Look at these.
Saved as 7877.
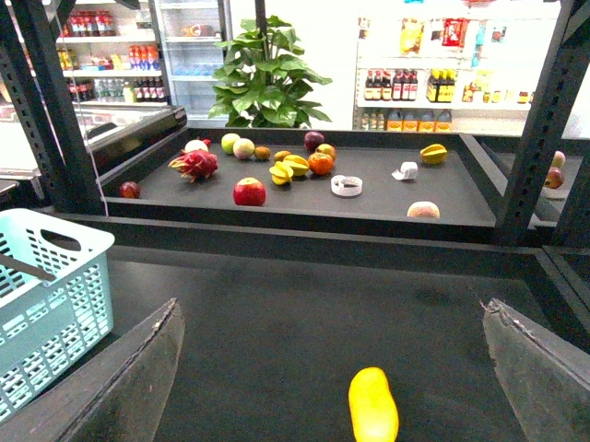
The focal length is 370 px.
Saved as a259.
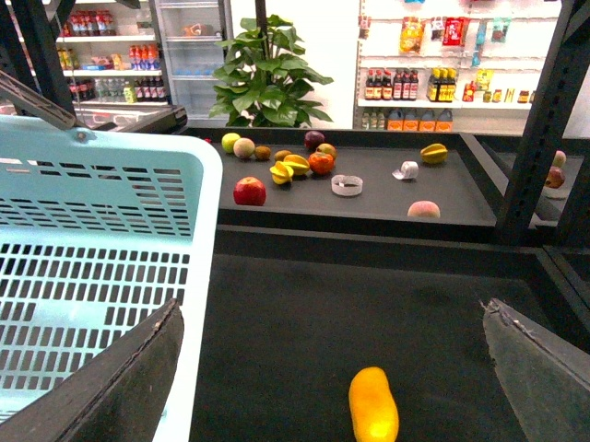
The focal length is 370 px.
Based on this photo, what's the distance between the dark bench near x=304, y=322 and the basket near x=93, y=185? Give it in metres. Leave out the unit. 0.442
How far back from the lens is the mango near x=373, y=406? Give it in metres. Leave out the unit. 0.489
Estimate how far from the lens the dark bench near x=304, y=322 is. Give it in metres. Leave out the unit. 0.687
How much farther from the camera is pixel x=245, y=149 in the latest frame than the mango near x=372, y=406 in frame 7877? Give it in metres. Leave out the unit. 0.915
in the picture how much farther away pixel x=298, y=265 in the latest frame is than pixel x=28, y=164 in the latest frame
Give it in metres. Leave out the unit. 0.473
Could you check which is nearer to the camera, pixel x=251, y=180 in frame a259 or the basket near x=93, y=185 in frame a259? basket near x=93, y=185 in frame a259
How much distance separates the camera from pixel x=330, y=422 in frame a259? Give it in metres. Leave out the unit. 0.523
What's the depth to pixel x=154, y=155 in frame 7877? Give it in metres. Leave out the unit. 1.373
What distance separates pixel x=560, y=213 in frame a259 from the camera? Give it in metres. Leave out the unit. 0.957
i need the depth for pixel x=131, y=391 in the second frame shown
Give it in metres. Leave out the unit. 0.075
